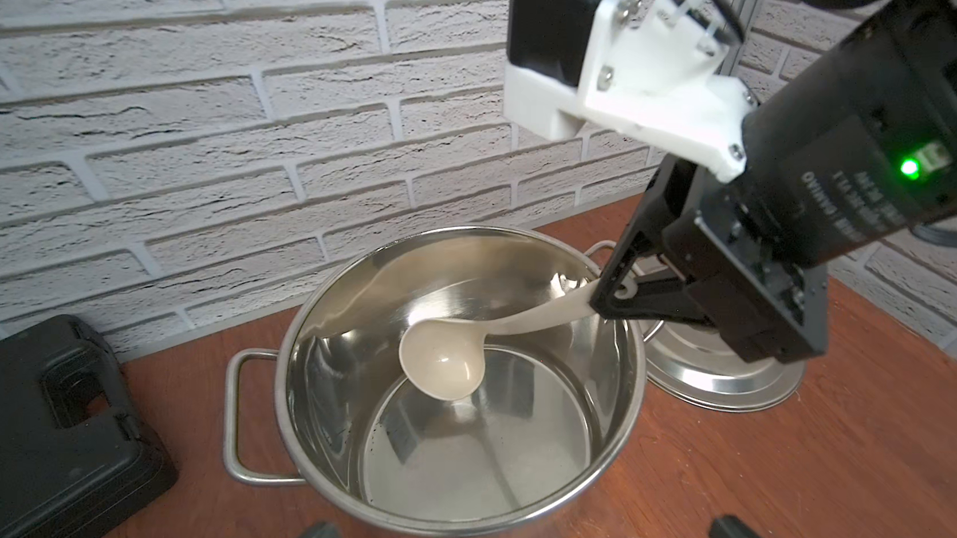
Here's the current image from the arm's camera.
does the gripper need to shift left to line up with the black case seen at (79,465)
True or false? true
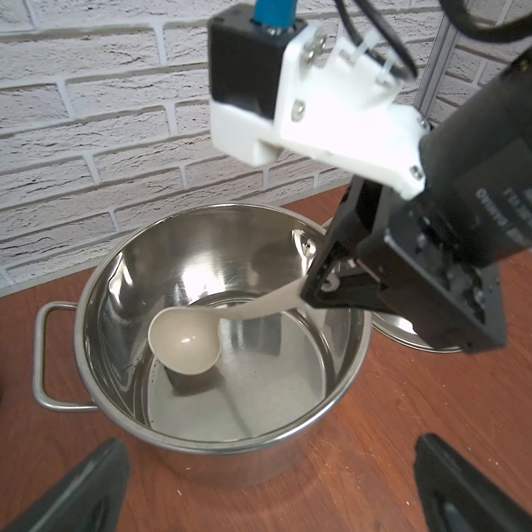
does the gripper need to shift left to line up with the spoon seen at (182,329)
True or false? true
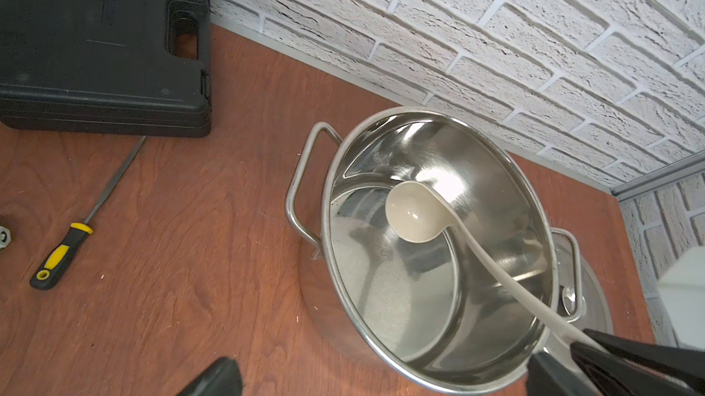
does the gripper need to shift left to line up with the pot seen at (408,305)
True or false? false
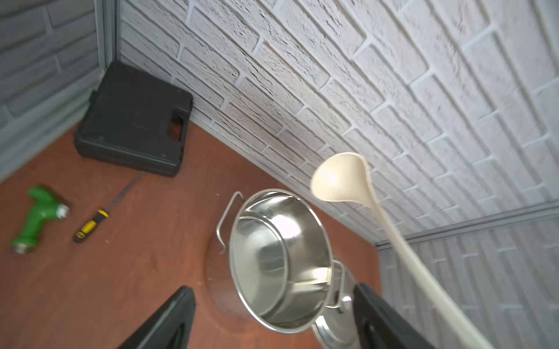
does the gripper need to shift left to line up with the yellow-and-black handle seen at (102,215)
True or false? true
